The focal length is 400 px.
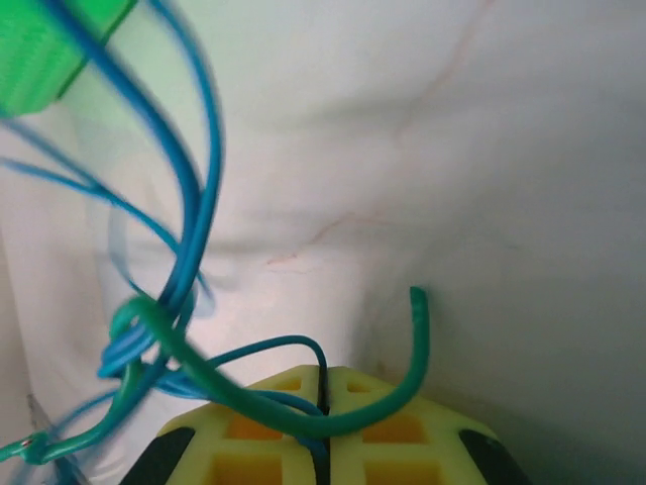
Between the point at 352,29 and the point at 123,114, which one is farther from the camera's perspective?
the point at 123,114

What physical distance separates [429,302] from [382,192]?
2.4 cm

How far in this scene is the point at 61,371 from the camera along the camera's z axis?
15.06 inches

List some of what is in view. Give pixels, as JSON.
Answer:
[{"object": "knot", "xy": [135, 320]}]

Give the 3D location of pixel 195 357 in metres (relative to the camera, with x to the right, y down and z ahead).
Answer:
(-0.016, 0.015, 0.051)

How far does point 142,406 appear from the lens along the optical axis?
0.709 feet

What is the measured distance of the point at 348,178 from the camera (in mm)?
87

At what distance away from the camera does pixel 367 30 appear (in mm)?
78

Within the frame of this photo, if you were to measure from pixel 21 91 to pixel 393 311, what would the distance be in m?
0.22

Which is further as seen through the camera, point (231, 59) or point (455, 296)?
point (231, 59)

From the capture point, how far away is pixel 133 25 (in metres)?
0.15

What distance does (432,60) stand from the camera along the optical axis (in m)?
0.07

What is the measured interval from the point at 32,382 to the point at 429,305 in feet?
2.22

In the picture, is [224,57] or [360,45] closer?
[360,45]

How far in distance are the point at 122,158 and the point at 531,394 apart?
184mm

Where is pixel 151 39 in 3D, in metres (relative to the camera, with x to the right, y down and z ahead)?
(-0.062, -0.074, 0.144)

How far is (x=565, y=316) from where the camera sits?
6.1cm

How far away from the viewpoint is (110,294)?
0.744 ft
